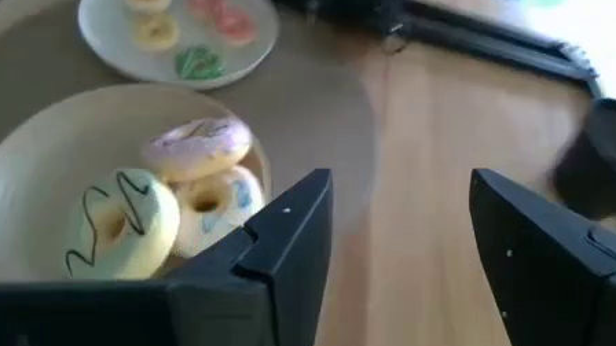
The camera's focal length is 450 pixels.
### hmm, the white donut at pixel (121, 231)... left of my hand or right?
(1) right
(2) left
2

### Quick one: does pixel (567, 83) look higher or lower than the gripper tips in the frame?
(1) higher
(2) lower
1

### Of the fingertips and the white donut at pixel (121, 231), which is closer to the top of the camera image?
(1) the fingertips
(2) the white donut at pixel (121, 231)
1

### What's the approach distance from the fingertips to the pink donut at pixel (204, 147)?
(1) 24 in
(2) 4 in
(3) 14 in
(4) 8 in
4

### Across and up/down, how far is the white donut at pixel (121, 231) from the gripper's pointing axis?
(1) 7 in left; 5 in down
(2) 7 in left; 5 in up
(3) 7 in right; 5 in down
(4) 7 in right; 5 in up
1

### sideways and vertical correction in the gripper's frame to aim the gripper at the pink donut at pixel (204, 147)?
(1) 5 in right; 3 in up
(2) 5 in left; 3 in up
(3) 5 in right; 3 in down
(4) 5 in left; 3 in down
4

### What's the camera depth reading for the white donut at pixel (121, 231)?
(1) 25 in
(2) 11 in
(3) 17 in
2

